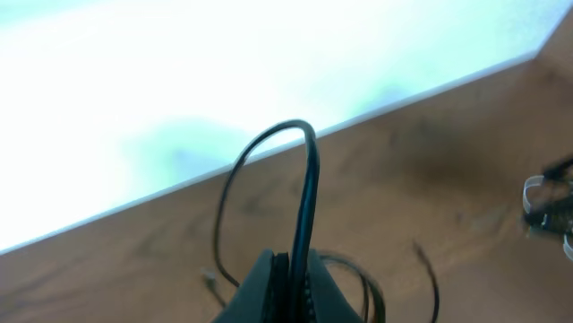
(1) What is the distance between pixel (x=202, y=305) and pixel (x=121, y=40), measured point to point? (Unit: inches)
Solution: 15.1 in
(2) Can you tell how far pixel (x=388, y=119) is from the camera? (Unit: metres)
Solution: 0.670 m
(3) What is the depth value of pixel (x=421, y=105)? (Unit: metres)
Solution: 0.696 m
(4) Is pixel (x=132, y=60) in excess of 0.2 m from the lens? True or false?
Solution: true
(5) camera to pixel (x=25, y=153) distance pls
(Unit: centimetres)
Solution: 38.9 cm
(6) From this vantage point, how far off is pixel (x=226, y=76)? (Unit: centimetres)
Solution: 43.6 cm
